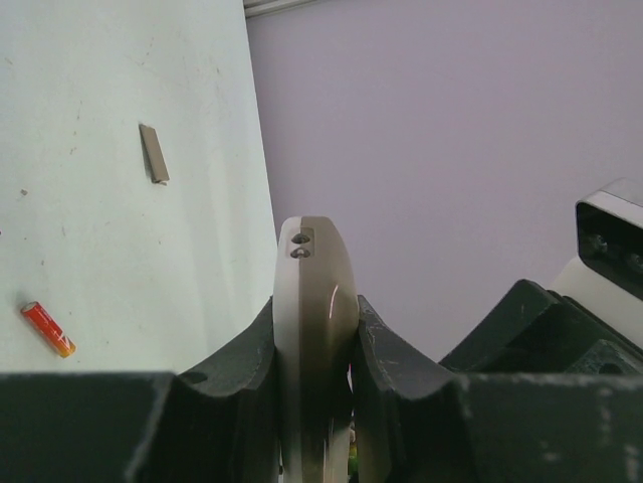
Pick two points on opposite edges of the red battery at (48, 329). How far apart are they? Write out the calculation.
True size ≈ 4.4 cm
Endpoints: (27, 305), (71, 354)
Size in the image = √((71 - 27)² + (354 - 305)²) = 66 px
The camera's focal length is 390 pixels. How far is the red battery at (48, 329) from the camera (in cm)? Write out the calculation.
Distance from the camera = focal length × true size / size in the image = 390 × 4.4 / 66 = 26.0 cm
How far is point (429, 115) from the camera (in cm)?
76.5
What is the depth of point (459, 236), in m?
0.763
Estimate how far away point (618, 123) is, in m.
0.699
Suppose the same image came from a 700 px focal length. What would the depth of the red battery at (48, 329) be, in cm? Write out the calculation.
Distance from the camera = focal length × true size / size in the image = 700 × 4.4 / 66 = 46.7 cm
